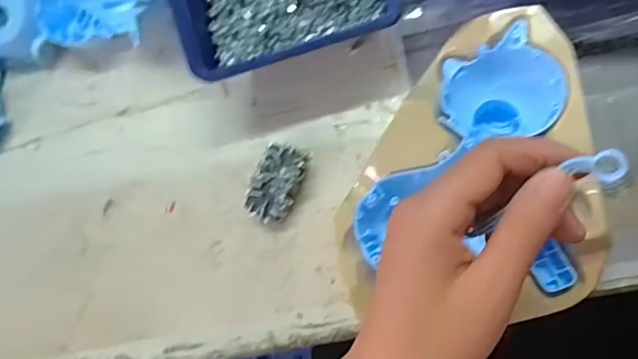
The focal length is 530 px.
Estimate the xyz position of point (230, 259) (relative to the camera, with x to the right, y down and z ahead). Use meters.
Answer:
(-0.060, 0.058, 0.391)

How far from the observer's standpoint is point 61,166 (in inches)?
17.34

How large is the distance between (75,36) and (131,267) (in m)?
0.173

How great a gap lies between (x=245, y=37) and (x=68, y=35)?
5.64 inches

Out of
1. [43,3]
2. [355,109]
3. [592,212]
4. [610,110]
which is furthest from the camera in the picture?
[43,3]

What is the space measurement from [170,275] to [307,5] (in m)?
0.214

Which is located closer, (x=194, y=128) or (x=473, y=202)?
(x=473, y=202)

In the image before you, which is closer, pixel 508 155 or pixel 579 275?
pixel 508 155

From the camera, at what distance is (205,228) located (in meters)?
0.400

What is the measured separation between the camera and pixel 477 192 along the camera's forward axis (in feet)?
0.682

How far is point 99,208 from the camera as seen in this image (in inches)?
16.87

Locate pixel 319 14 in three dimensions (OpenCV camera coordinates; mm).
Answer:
(3, -112, 368)

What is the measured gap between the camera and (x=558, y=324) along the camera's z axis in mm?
471

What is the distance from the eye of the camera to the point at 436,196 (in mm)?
208

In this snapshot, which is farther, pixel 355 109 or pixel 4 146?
pixel 4 146

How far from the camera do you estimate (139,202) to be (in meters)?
0.420

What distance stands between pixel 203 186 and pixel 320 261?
0.342ft

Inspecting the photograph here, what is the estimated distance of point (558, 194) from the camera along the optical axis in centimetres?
19.9

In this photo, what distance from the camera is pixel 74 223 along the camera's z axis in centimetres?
43.6

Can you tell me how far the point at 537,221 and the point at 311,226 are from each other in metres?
0.202

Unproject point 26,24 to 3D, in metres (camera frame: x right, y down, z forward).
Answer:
(-0.210, -0.113, 0.434)

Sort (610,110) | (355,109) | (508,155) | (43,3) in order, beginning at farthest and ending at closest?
1. (43,3)
2. (355,109)
3. (610,110)
4. (508,155)

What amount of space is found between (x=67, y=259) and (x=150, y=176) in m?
0.091
